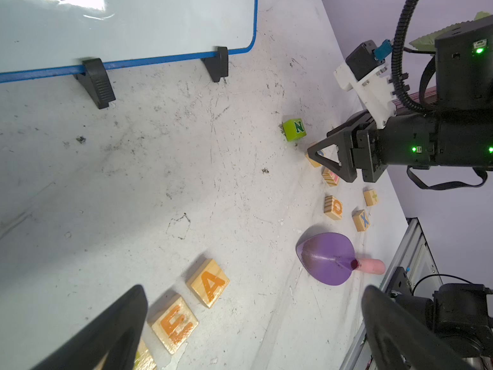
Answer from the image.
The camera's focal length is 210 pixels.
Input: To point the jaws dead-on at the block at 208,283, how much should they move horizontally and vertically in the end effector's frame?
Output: The gripper should go 4.7cm left and 8.9cm down.
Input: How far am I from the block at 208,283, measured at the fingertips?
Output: I'd put it at 12.6cm.
